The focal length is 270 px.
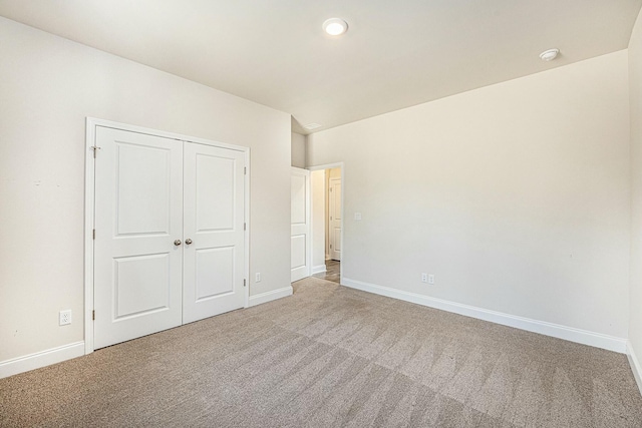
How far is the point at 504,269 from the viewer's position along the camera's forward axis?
3.10 m

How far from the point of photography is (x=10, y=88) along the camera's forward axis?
6.98 ft

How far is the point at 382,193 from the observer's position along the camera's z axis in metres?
4.18

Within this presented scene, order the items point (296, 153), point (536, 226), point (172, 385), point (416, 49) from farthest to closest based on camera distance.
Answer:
point (296, 153)
point (536, 226)
point (416, 49)
point (172, 385)

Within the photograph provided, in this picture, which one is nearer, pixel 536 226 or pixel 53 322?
pixel 53 322

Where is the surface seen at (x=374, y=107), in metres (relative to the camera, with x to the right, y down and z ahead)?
(0.77, -1.53, 3.88)

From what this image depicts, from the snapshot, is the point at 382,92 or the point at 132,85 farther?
the point at 382,92

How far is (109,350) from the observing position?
249 centimetres

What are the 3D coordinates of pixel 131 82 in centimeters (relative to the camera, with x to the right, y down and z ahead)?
(-189, -132, 270)

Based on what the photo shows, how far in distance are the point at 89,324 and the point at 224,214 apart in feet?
5.40

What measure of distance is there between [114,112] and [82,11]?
82cm

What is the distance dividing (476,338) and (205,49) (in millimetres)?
3874

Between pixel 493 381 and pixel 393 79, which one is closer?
pixel 493 381

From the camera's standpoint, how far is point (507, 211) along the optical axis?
10.1ft

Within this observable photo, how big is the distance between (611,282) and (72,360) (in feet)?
16.1

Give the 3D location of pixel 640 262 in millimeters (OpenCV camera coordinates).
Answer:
(2462, 371, 2078)

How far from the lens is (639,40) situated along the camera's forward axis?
2.05 metres

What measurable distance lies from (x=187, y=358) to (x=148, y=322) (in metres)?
0.76

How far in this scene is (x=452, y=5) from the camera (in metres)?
1.93

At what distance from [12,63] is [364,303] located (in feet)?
14.0

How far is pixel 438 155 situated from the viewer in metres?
3.60

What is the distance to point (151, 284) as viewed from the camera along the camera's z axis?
284 cm

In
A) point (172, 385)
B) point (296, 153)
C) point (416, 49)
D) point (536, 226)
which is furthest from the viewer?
point (296, 153)
